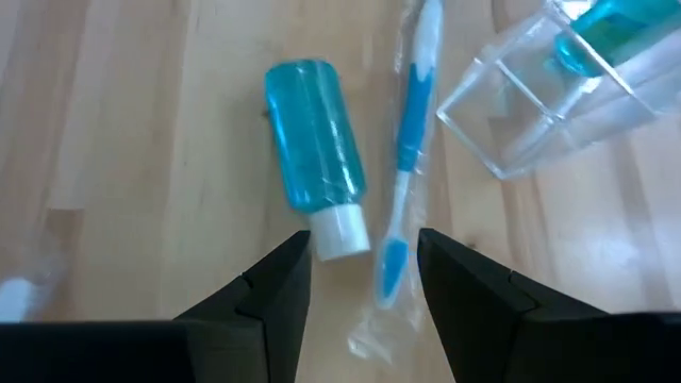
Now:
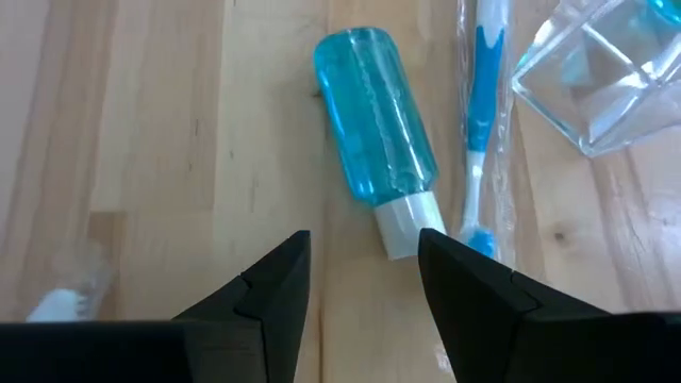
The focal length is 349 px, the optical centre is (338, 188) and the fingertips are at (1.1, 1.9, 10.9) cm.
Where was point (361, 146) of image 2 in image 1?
[300, 161]
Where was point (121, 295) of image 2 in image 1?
[74, 287]
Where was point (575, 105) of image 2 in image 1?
[491, 135]
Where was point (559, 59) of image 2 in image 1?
[479, 94]
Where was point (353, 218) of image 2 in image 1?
[290, 222]
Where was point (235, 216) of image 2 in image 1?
[183, 218]
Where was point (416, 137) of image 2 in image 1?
[350, 157]
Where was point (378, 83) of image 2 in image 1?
[319, 109]
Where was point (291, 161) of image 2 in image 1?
[238, 171]
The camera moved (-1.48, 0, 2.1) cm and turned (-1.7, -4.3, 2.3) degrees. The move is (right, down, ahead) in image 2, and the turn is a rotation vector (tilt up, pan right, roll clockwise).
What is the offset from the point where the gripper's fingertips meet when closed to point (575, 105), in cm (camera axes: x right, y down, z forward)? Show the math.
Match in image 1: (491, 135)
Lens distortion: small
Without the rotation = (491, 135) rotated by (1.7, 4.3, -2.3) degrees = (522, 115)
Parallax in x = 522 - 575 = -53 px
Pixels from centre = 522 - 338 = 184 px
Depth = (focal length * move right - pixels from centre * move ahead) / parallax = (349 * (-1.48) - 184 * 2.1) / (-53) = (-516.52 - 386.4) / (-53) = -902.92 / (-53) = 17.0 cm
Right of the camera: about 11.7 cm
Down from the camera: about -4.1 cm
From the fingertips = (right, down, depth) - fingertips = (11.7, -4.1, 17.0) - (1.1, 1.9, 10.9) = (10.6, -6.0, 6.1) cm
Between the fingers? no
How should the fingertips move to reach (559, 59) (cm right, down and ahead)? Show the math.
Match in image 1: (479, 94)
Lens distortion: small
Without the rotation = (479, 94) rotated by (1.7, 4.3, -2.3) degrees = (508, 73)
Parallax in x = 508 - 559 = -51 px
Pixels from centre = 508 - 338 = 170 px
Depth = (focal length * move right - pixels from centre * move ahead) / parallax = (349 * (-1.48) - 170 * 2.1) / (-51) = (-516.52 - 357) / (-51) = -873.52 / (-51) = 17.1 cm
Right of the camera: about 11.0 cm
Down from the camera: about -6.4 cm
From the fingertips = (right, down, depth) - fingertips = (11.0, -6.4, 17.1) - (1.1, 1.9, 10.9) = (9.9, -8.3, 6.2) cm
Between the fingers? no
